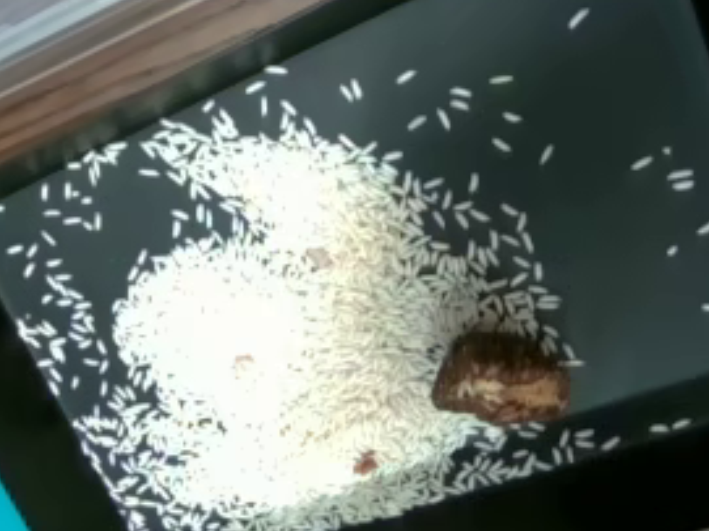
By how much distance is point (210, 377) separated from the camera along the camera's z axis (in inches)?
12.00

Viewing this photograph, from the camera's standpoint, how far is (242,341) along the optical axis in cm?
29.9

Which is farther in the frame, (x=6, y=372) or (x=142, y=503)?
(x=142, y=503)

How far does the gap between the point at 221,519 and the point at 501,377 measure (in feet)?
0.418

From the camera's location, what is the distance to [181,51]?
10.84 inches

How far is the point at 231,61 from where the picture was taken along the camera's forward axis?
273mm

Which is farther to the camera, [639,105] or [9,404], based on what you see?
[9,404]

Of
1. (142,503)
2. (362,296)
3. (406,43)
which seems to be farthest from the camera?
(142,503)

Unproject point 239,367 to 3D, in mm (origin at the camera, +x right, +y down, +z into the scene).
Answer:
(-42, 37, 302)

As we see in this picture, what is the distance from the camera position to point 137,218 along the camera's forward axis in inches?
11.43

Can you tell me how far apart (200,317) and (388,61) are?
0.354 ft

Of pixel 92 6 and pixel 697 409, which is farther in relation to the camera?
pixel 697 409

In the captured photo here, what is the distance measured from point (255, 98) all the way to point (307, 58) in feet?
0.068

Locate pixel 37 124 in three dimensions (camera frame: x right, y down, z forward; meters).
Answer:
(-0.110, -0.049, 0.285)

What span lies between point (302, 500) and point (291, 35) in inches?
6.62

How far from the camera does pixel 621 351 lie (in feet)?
0.960

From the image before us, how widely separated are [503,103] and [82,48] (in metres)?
0.137

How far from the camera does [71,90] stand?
0.281 m

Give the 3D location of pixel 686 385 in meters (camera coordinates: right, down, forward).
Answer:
(0.107, 0.040, 0.295)

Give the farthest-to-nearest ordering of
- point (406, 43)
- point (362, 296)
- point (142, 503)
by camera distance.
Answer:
point (142, 503) > point (362, 296) > point (406, 43)

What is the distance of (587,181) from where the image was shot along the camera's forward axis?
277mm

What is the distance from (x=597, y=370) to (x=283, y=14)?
0.155 m

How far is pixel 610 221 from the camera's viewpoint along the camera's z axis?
0.919 feet
